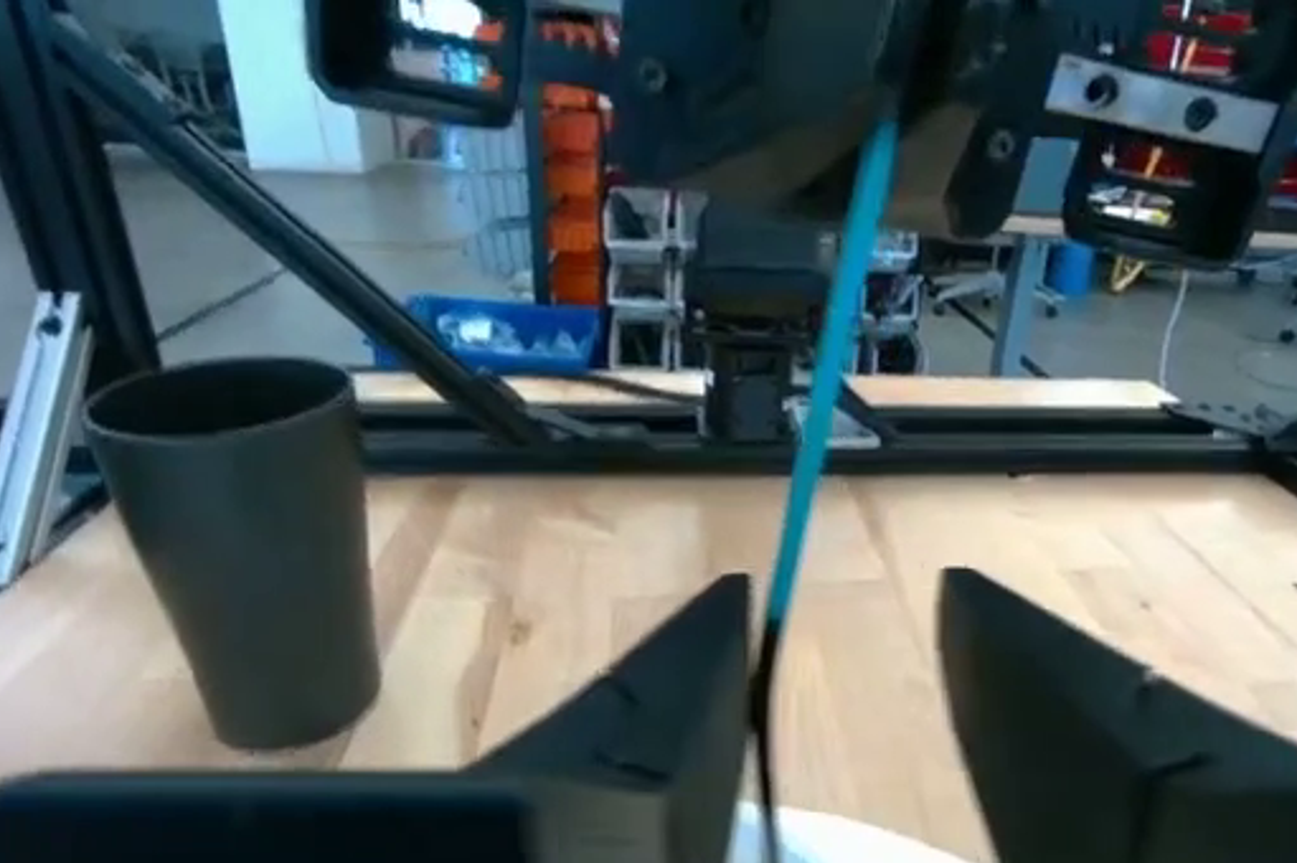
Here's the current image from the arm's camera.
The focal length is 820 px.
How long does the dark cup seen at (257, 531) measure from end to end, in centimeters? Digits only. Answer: 13.9
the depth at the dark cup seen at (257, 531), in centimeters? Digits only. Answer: 25.5
